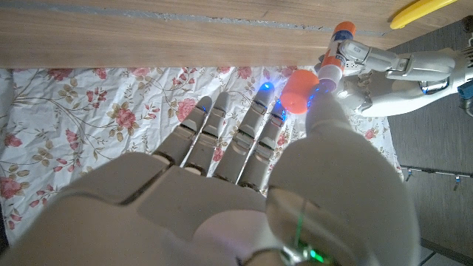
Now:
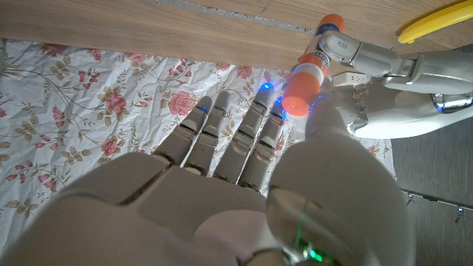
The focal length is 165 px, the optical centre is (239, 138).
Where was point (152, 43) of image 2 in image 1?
[156, 56]
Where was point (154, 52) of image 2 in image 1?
[156, 64]
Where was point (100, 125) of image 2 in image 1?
[113, 142]
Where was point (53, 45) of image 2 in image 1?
[59, 69]
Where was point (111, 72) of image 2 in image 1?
[118, 89]
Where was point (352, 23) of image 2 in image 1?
[347, 16]
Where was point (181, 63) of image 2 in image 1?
[183, 71]
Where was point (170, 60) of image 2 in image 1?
[172, 69]
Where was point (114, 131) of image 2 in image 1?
[127, 145]
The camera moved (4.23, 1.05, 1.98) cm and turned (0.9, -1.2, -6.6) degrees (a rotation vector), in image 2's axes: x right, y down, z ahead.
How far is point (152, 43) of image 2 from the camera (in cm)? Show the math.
In image 1: (156, 56)
Lens distortion: small, but non-square pixels can throw off triangulation
Depth ~ 46.1 cm
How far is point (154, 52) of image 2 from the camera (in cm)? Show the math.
In image 1: (156, 64)
Lens distortion: small, but non-square pixels can throw off triangulation
Depth ~ 51.3 cm
